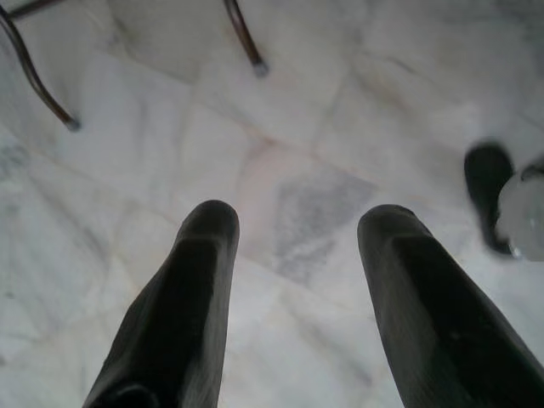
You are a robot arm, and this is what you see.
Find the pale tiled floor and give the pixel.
<306, 110>
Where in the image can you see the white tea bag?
Not in this picture.
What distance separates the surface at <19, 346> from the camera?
98.8 cm.
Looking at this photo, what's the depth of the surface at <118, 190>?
82.2 cm.
